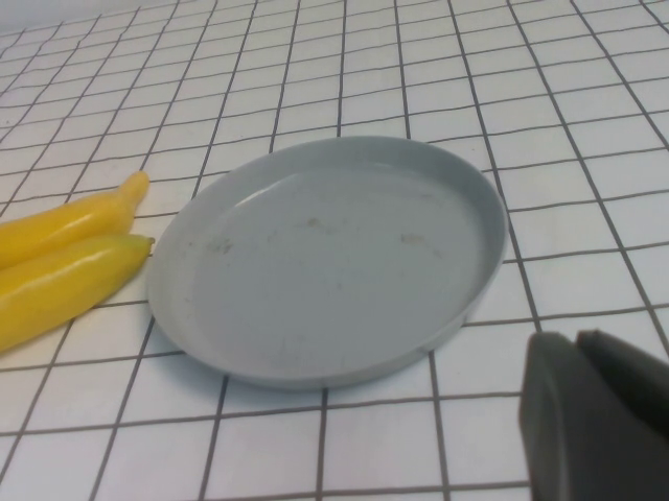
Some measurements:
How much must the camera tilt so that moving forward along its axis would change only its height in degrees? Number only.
49
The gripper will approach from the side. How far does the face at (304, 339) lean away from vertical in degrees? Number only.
89
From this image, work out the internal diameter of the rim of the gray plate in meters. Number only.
0.187
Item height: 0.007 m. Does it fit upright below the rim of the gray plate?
yes
